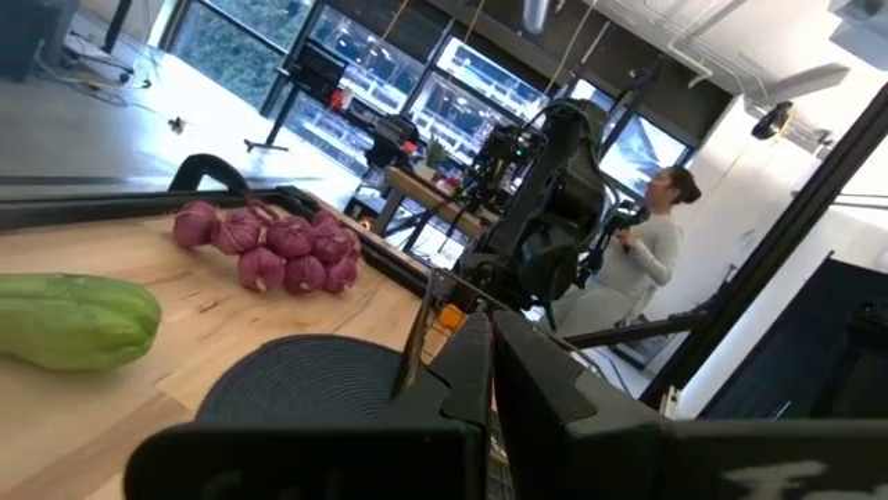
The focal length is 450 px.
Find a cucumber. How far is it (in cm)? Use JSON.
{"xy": [78, 320], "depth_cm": 26.4}
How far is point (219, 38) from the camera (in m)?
4.418
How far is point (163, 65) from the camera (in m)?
4.520
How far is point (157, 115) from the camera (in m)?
3.773
